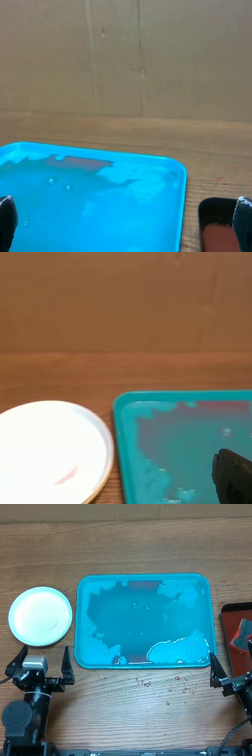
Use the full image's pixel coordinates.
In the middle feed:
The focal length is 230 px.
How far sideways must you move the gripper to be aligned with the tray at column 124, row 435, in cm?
Right by 2.9 centimetres.
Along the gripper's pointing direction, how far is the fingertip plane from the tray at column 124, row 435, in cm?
19.7 centimetres.
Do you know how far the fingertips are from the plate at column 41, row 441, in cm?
24.4 centimetres.
